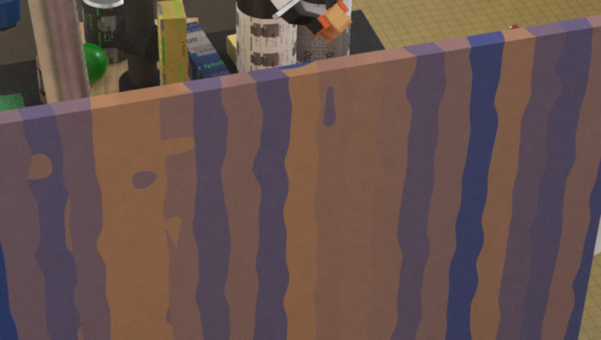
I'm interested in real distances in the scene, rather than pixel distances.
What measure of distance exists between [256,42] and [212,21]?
20.58 inches

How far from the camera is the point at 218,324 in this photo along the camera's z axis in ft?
5.727

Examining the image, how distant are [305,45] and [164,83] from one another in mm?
237

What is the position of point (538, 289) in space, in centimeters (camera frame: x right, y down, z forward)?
(28.2, 14.2, 187.0)

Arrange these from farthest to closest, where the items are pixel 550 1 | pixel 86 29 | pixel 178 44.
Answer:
pixel 550 1, pixel 86 29, pixel 178 44

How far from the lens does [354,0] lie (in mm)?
3831

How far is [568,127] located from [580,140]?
0.093ft

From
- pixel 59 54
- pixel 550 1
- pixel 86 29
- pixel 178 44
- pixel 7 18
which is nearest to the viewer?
pixel 59 54

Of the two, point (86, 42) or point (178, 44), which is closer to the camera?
point (178, 44)

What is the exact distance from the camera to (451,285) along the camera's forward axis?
1820mm

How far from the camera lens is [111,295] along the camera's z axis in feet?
5.482

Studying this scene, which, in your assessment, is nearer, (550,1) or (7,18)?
(7,18)

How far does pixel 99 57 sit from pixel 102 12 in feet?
0.224

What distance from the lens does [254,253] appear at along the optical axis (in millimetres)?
1696

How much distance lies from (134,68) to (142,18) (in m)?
0.089

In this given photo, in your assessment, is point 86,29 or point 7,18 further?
point 86,29

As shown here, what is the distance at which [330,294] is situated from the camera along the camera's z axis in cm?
176.9

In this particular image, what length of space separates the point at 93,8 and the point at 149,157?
81.9 centimetres

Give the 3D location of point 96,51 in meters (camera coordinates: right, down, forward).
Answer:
(-0.303, -0.176, 2.337)

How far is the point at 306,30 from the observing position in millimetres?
2302

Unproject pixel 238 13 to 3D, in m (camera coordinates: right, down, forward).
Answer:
(-0.089, -0.224, 2.261)

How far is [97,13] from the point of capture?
2.346m

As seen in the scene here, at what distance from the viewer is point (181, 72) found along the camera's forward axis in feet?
7.215
